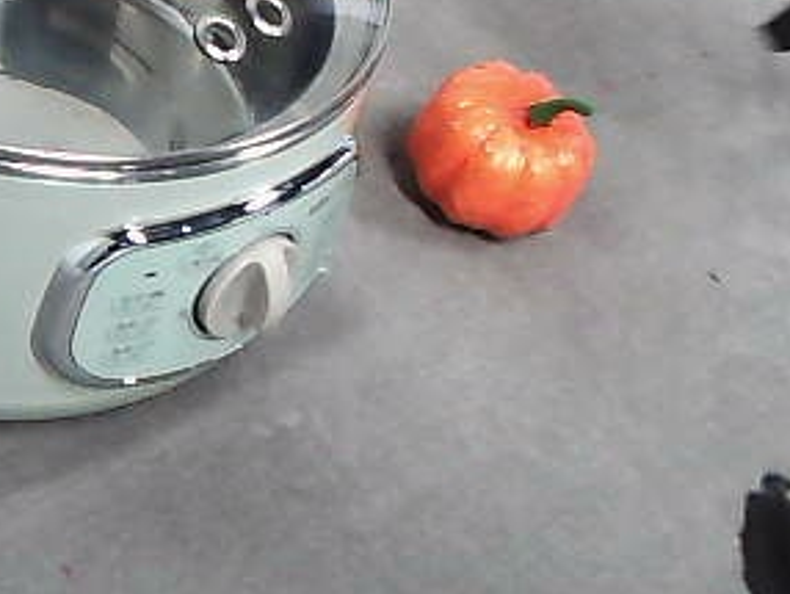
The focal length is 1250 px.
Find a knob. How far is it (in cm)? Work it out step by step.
Pixel: (244, 297)
Edge pixels: (199, 326), (298, 260)
Size in the image = √((298 − 199)² + (326 − 260)²) = 119 px
Actual size ≈ 3.9 cm
Depth = focal length × actual size / size in the image = 1250 × 3.9 / 119 = 41.0 cm
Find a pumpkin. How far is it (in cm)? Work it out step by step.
Pixel: (504, 150)
Edge pixels: (425, 104), (575, 197)
Size in the image = √((575 − 425)² + (197 − 104)²) = 176 px
Actual size ≈ 7.9 cm
Depth = focal length × actual size / size in the image = 1250 × 7.9 / 176 = 56.1 cm
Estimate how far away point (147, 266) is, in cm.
35.8
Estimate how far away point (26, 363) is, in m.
0.380
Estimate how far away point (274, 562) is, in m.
0.427
